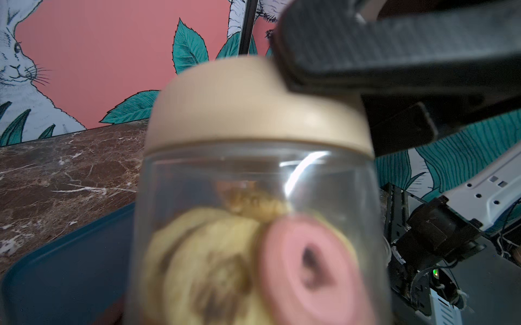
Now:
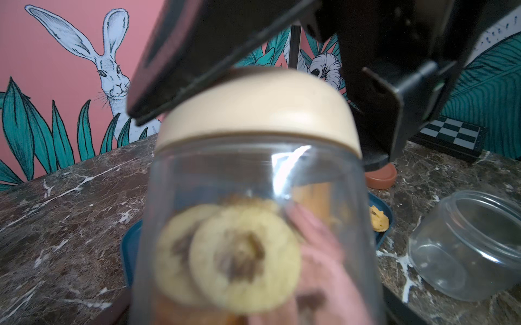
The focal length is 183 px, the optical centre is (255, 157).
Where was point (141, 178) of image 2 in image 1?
[40, 192]
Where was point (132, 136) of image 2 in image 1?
[27, 133]
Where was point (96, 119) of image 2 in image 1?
out of view
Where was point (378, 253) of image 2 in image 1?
hidden
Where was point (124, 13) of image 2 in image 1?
out of view
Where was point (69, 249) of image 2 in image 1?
out of view
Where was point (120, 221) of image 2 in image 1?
[0, 252]
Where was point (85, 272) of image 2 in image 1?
out of view
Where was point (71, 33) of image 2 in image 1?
out of view
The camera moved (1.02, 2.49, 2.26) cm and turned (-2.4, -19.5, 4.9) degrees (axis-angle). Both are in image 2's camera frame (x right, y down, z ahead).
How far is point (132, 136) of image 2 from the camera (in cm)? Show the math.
Match in image 1: (27, 133)
Lens distortion: small
With the camera's turn undone = (27, 133) rotated by (2.4, 19.5, -4.9) degrees = (140, 145)
Parallax in y = 145 - 136 = 9 px, too small to triangulate
Depth ≈ 53.8 cm
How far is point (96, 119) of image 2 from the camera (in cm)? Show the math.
Match in image 1: out of view, so can't triangulate
Depth ≈ 47.0 cm
